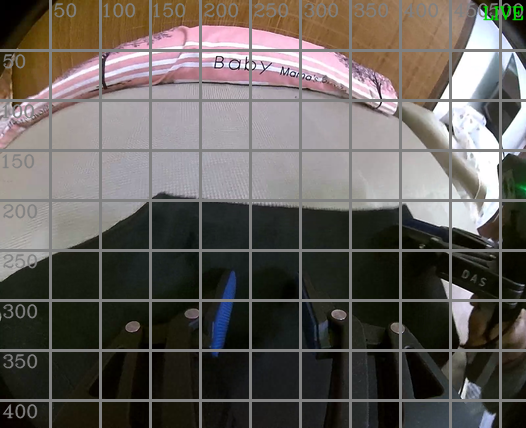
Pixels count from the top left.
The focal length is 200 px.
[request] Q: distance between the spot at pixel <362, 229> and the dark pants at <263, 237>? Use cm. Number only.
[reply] 10.0
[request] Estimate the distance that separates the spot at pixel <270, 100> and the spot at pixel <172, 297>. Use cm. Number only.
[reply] 30.0
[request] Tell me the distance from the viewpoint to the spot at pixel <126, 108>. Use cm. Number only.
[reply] 20.2
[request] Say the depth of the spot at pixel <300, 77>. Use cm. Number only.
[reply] 29.9
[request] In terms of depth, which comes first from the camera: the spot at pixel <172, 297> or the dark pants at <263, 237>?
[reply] spot at pixel <172, 297>
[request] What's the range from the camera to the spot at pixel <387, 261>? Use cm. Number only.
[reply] 16.6
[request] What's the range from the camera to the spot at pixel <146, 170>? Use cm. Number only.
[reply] 16.3
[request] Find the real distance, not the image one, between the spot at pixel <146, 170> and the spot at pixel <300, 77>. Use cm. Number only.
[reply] 31.2
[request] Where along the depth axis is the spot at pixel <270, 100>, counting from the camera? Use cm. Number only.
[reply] 28.0
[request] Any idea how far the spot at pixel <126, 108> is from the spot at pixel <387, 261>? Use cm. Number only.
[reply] 37.1
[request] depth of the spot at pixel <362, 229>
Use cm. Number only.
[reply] 17.9
